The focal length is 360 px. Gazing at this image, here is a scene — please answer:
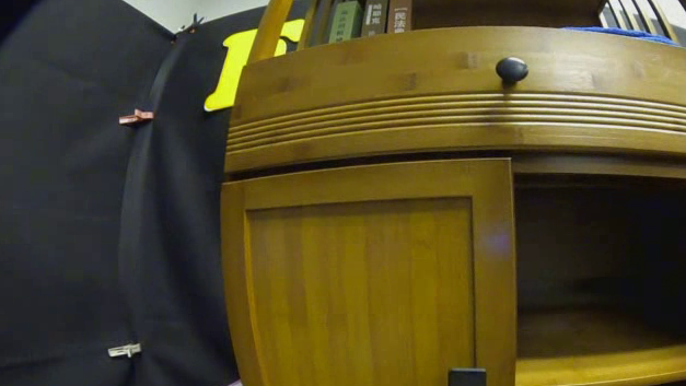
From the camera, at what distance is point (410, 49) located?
0.309m

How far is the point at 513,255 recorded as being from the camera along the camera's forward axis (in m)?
0.239

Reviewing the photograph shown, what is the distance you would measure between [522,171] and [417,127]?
9.6cm

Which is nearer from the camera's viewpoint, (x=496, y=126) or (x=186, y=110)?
(x=496, y=126)

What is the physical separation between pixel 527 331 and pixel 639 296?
0.261 meters

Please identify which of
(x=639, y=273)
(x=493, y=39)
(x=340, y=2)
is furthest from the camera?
(x=340, y=2)

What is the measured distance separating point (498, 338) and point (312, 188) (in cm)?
21.5

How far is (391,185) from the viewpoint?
0.286m

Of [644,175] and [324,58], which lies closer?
[644,175]

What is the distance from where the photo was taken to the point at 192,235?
34.06 inches

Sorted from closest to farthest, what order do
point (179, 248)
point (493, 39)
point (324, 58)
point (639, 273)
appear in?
point (493, 39), point (324, 58), point (639, 273), point (179, 248)

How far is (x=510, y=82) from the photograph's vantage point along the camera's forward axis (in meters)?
0.259

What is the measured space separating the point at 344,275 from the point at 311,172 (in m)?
0.106

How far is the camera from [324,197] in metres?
0.306

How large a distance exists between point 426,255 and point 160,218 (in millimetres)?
857

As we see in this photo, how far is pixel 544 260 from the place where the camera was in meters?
0.512

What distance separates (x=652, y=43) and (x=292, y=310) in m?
0.463

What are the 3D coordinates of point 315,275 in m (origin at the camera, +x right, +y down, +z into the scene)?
(-0.026, 0.080, 0.303)

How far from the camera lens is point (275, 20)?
43.1 cm

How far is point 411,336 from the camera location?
0.864 feet

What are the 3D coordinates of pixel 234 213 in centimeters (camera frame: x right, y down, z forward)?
(-10.9, 1.9, 34.0)

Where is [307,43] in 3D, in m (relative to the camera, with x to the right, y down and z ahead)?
(-0.074, -0.278, 0.528)

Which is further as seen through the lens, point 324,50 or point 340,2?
point 340,2
